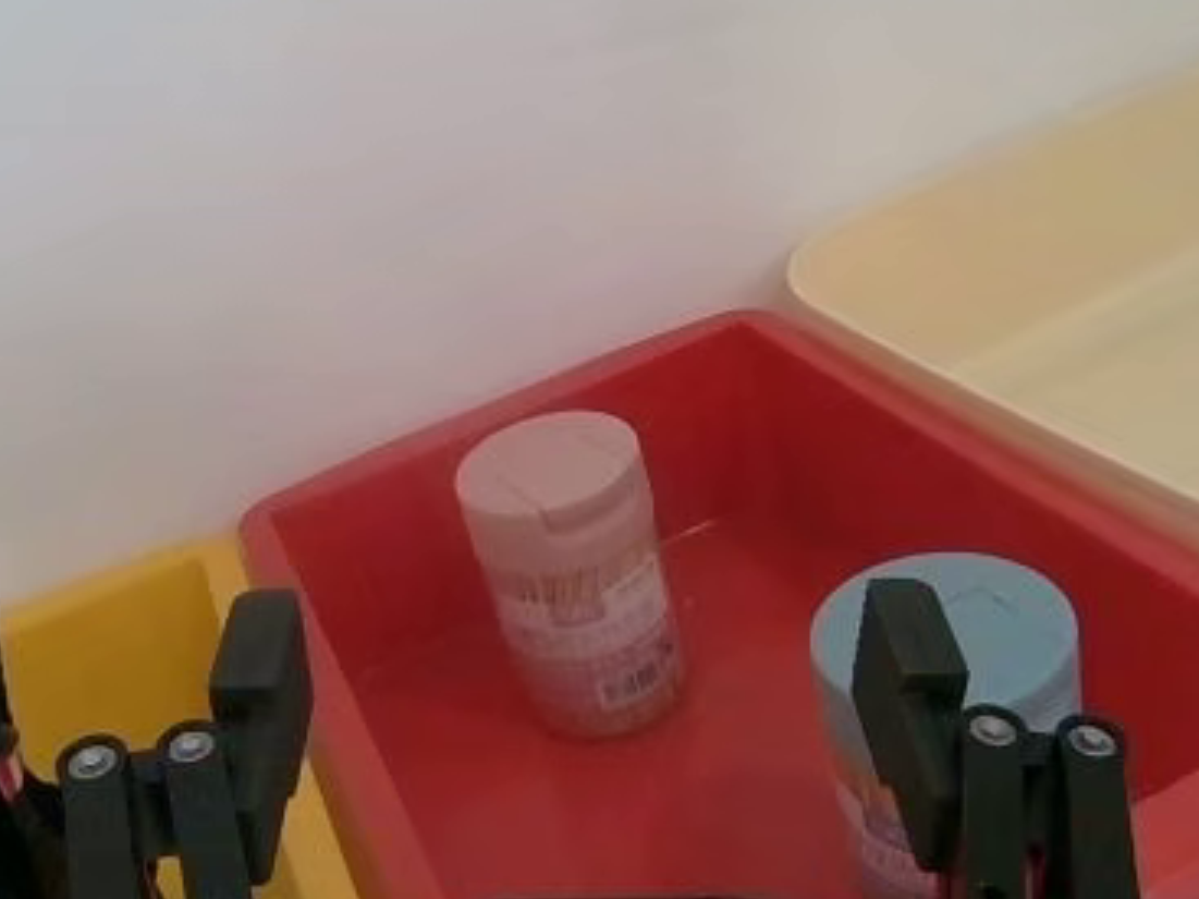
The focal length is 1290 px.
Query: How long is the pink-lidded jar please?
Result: The overall length of the pink-lidded jar works out to 9.4 cm.
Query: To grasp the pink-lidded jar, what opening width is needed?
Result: The pink-lidded jar is roughly 4.7 cm across.
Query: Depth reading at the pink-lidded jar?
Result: Along the camera's viewing axis, the pink-lidded jar is 34.0 cm out.
